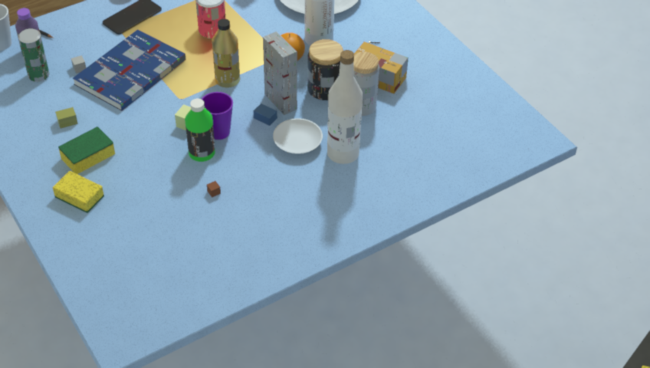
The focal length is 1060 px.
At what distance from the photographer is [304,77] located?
8.802 ft

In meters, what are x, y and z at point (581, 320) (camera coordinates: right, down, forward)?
(0.734, 0.389, 3.034)

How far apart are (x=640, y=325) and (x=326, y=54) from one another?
4.081 ft

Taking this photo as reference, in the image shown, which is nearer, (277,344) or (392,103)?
(392,103)

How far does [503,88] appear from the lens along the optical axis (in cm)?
266.6

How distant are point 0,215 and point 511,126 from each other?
5.340ft

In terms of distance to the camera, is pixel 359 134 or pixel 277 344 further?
pixel 277 344

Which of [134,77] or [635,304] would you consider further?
[635,304]

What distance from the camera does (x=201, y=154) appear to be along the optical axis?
2.458 meters

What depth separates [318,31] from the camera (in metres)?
2.720

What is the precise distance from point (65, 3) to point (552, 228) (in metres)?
1.597

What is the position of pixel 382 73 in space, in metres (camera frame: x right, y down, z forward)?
(0.143, -0.273, 2.616)

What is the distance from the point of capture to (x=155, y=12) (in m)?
2.838

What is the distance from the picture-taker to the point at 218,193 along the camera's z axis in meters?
2.403

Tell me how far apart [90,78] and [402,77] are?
2.551ft

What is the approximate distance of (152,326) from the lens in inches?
84.95

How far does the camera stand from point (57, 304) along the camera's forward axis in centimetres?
303.9
